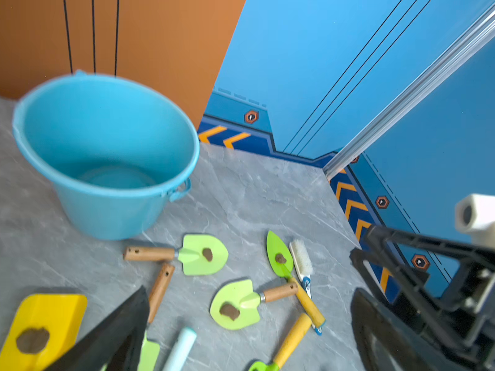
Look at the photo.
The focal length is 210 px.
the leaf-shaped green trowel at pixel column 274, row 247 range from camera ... 51 centimeters.
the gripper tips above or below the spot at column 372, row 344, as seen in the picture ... Above.
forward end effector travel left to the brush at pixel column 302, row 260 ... 31 centimeters.
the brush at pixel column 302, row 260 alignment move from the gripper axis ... Right: 12 centimeters, then down: 30 centimeters.
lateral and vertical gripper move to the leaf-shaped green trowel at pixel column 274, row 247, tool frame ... Right: 6 centimeters, then down: 28 centimeters.
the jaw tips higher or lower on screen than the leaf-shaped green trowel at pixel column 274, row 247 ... Lower.
